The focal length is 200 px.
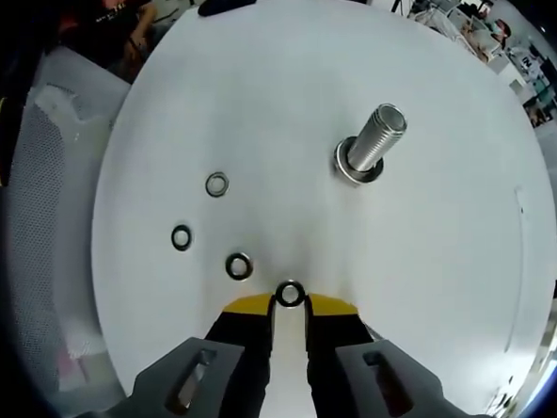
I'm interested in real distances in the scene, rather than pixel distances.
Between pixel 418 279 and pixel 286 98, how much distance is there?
0.19 metres

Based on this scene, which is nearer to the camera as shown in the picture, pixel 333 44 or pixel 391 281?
pixel 391 281

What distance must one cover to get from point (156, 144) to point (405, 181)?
218 mm

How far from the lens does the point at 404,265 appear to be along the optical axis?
0.411 feet

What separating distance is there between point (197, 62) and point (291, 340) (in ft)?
0.94

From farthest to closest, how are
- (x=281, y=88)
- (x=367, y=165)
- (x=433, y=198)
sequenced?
(x=281, y=88) > (x=433, y=198) > (x=367, y=165)

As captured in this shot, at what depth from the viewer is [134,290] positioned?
125mm

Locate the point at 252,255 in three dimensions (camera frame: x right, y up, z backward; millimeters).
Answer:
(-17, -31, -130)

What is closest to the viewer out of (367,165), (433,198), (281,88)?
(367,165)

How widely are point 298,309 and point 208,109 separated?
17.7 cm

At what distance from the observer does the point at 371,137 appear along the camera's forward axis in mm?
92

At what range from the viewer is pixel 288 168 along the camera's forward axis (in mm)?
142

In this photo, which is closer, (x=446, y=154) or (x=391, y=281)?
(x=391, y=281)

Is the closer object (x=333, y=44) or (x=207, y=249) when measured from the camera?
(x=207, y=249)

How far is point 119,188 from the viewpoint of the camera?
0.14 m

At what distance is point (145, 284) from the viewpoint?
0.13 m

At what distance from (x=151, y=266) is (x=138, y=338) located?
75mm

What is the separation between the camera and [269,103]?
0.508 ft

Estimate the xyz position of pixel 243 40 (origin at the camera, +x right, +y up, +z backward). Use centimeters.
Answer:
(-4.5, 20.8, -18.0)

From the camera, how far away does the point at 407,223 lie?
0.432 ft

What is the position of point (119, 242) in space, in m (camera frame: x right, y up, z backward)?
(-0.140, -0.030, -0.133)

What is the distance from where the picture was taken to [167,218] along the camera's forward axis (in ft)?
0.45

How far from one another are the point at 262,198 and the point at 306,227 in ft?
0.12
